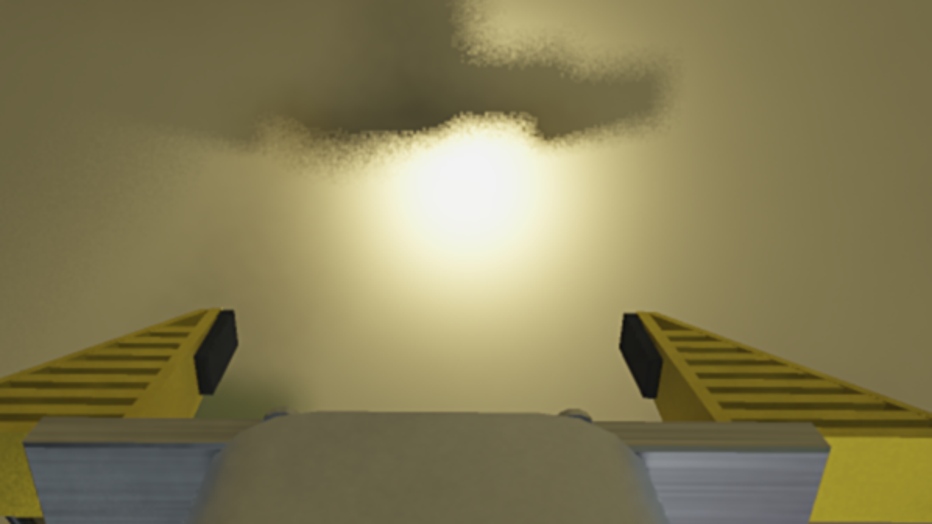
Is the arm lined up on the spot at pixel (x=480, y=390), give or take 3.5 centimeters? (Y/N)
N.

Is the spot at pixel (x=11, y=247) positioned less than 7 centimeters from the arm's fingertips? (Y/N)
N.

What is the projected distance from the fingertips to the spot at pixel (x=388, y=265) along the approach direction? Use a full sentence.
In the pointing direction, the distance still to close between the jaws and the spot at pixel (x=388, y=265) is 78 millimeters.

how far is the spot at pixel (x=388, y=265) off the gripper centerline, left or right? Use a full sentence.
Laterally, the spot at pixel (x=388, y=265) lies away from the gripper tips by 12 millimeters to the left.

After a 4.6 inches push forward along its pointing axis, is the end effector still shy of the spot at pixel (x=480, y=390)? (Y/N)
N.

